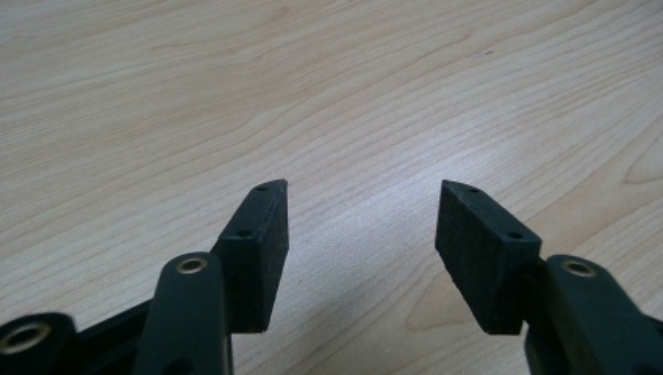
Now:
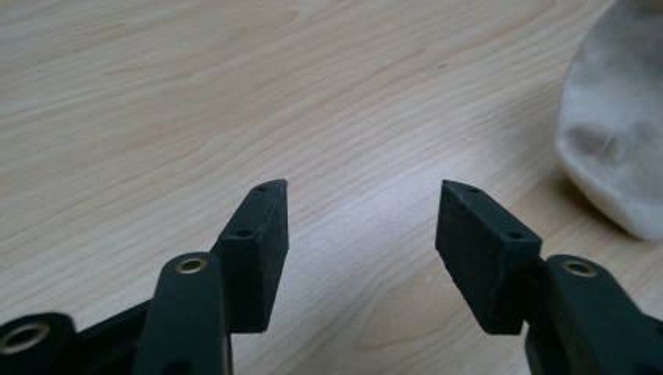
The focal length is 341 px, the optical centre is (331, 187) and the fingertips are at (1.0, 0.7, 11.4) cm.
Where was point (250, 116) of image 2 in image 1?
[295, 95]
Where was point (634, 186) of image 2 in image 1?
out of view
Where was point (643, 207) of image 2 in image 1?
out of view
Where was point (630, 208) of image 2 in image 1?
out of view
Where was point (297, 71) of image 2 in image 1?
[342, 52]
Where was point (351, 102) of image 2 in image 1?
[396, 85]
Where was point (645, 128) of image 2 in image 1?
out of view
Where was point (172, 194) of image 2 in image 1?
[219, 168]
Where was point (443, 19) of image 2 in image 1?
[490, 5]
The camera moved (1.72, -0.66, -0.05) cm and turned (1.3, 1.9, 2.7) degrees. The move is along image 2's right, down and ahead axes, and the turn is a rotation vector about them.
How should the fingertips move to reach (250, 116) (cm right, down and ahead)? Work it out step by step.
Same point in image 1: (295, 95)
Lens distortion: small
With the camera's turn undone = (295, 95) rotated by (-1.3, -1.9, -2.7) degrees = (280, 105)
Shift in x = 280 - 250 = 30 px
Pixels from centre = 280 - 331 = -51 px
Depth = (focal length * move right - pixels from centre * move ahead) / shift = (341 * 1.72 - (-51) * (-0.05)) / 30 = (586.52 - 2.55) / 30 = 583.97 / 30 = 19.5 cm
Right of the camera = (x - centre x) * depth / focal length = (250 - 331) * 19.5 / 341 = -4.6 cm
Down from the camera = (y - centre y) * depth / focal length = (116 - 187) * 19.5 / 341 = -4.1 cm
From the fingertips = (right, down, depth) - fingertips = (-4.6, -4.1, 19.5) - (1.0, 0.7, 11.4) = (-5.6, -4.8, 8.1) cm
Between the fingers? no
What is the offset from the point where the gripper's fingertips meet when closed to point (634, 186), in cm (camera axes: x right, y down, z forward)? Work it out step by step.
Same point in image 1: out of view, so can't triangulate
Depth ≈ 15.3 cm
Right of the camera = (x - centre x) * depth / focal length = (634 - 331) * 15.3 / 341 = 13.6 cm
Down from the camera = (y - centre y) * depth / focal length = (186 - 187) * 15.3 / 341 = 0.0 cm
From the fingertips = (right, down, depth) - fingertips = (13.6, 0.0, 15.3) - (1.0, 0.7, 11.4) = (12.6, -0.7, 3.9) cm
Between the fingers? no
